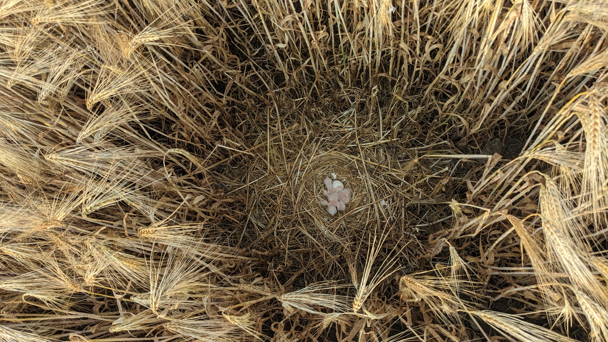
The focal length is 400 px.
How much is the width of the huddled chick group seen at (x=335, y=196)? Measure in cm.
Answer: I'd estimate 11.2 centimeters.
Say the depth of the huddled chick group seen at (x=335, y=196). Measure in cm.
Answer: Looks like 154.1 centimeters.
